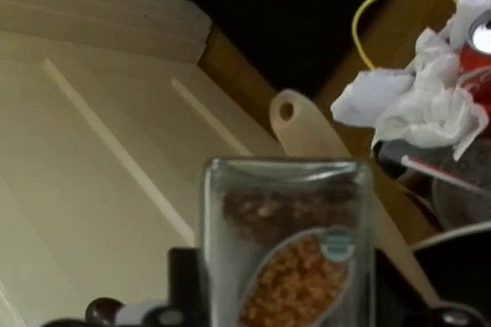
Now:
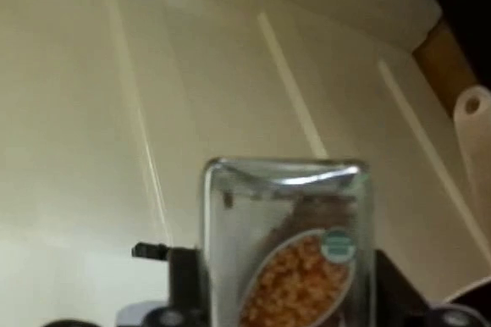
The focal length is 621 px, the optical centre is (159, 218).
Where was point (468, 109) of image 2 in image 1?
[284, 115]
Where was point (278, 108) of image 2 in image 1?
[92, 149]
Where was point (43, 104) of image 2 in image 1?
out of view
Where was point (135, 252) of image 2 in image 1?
out of view
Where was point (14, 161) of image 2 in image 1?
out of view
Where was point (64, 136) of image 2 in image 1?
out of view
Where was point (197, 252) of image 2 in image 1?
on the gripper
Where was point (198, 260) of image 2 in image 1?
on the gripper
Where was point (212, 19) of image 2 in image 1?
out of view
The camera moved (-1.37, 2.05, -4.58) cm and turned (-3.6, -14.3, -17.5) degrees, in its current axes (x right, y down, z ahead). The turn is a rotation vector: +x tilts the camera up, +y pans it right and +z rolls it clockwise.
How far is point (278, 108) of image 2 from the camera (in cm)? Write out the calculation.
Same point in image 1: (92, 149)
Lens distortion: small
Corrected for the turn = (92, 149) rotated by (3.6, 14.3, 17.5) degrees = (276, 115)
Disparity in y = 115 - 108 = 7 px, too small to triangulate
Depth by eye ≈ 116.6 cm
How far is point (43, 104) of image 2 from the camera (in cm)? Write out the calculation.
Same point in image 1: out of view, so can't triangulate
Depth by eye ≈ 80.8 cm
